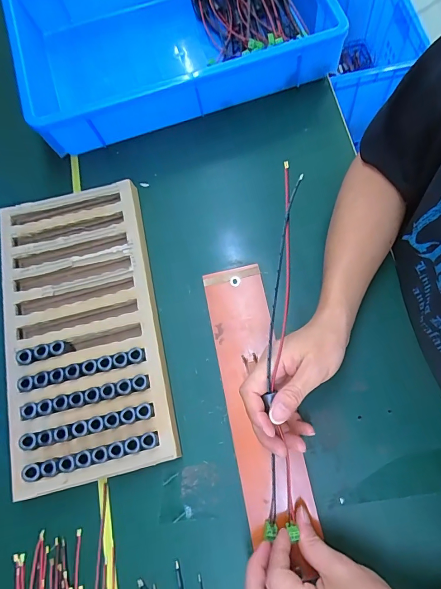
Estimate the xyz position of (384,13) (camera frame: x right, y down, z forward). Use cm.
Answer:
(51.6, -86.3, 113.1)

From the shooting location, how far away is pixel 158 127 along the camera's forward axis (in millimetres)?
560

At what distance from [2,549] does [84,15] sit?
2.452 ft

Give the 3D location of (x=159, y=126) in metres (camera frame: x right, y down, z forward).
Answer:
(-0.083, -0.239, 0.559)

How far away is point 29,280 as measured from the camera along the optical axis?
18.95 inches

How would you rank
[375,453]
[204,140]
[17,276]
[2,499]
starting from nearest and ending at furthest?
[375,453] < [2,499] < [17,276] < [204,140]

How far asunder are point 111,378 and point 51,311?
0.383 ft

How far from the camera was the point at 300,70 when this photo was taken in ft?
1.731

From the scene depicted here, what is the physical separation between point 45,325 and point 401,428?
1.438ft

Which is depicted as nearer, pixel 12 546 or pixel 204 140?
pixel 12 546

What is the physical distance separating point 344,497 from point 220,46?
0.655 metres

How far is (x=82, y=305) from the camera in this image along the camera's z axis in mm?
458

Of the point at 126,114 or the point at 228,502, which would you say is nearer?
the point at 228,502

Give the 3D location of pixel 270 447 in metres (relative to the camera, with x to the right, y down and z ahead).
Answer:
(0.049, 0.148, 0.329)

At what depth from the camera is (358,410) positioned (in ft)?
1.277

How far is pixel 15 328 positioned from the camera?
45.7 centimetres

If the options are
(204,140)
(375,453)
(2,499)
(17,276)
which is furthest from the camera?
(204,140)

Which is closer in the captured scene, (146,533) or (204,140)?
(146,533)

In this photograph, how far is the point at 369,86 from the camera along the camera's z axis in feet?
3.126

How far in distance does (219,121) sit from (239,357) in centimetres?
36.3

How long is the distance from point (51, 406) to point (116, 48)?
0.558 metres

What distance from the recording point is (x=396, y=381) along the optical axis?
39.5cm

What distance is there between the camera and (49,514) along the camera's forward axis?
394 mm
